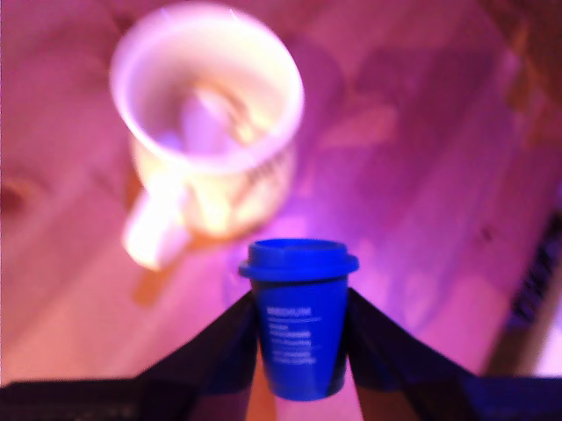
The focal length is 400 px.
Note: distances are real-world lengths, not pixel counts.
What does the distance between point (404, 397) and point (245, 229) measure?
17.3 centimetres

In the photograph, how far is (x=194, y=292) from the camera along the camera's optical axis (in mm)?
237

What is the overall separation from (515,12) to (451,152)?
164 millimetres

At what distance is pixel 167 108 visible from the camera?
8.62 inches

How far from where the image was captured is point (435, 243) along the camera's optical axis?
10.47 inches

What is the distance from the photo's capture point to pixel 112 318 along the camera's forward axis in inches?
8.96

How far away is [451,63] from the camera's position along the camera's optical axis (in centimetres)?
32.0

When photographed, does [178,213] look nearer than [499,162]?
Yes

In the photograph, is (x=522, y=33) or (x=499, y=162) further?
(x=522, y=33)

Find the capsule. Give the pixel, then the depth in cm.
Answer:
[299, 317], 10.0 cm

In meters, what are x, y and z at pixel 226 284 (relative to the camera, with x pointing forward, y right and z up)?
(0.241, -0.032, -0.045)

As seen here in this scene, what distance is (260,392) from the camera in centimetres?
22.3

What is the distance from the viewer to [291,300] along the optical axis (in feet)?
0.326

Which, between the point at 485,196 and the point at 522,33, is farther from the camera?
the point at 522,33

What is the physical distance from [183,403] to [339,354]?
0.050 metres

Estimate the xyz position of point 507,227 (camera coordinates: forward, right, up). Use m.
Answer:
(0.276, 0.156, -0.012)

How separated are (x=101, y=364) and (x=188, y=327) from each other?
0.161 ft

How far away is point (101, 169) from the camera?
0.256 meters
